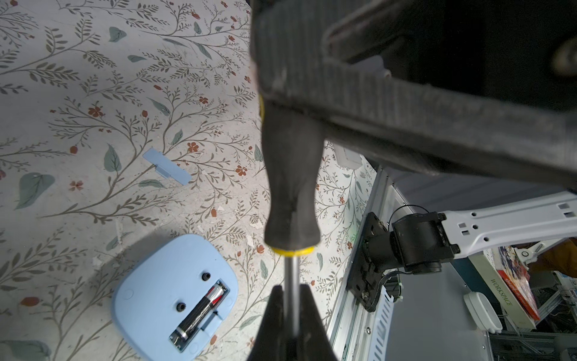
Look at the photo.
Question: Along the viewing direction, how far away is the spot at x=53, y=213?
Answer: 0.179 m

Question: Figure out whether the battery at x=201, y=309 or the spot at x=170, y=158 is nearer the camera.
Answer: the battery at x=201, y=309

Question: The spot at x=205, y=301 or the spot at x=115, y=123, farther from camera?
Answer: the spot at x=115, y=123

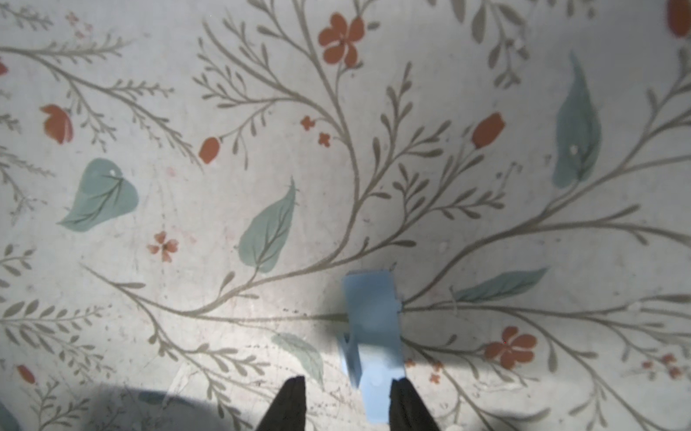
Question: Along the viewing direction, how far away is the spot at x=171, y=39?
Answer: 0.092 m

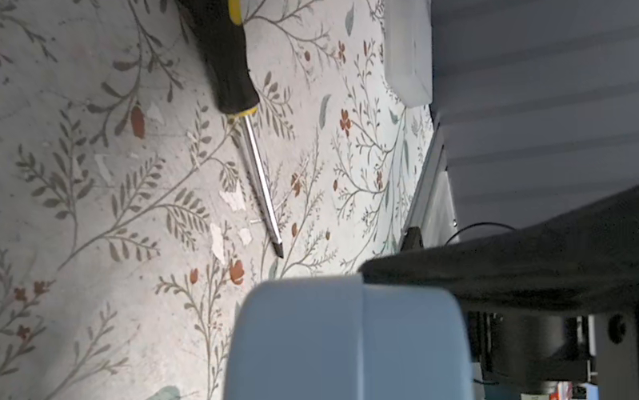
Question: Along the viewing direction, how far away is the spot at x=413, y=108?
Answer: 0.564 m

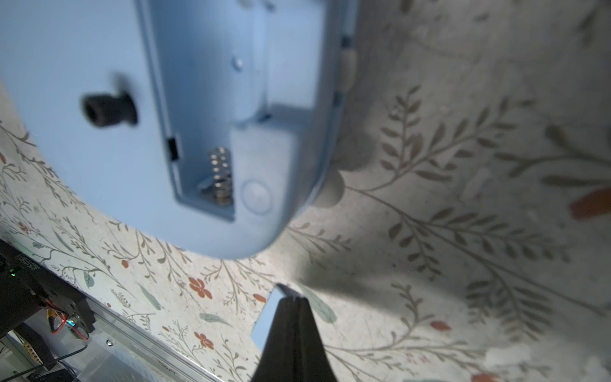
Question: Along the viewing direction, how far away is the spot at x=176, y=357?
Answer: 0.223 m

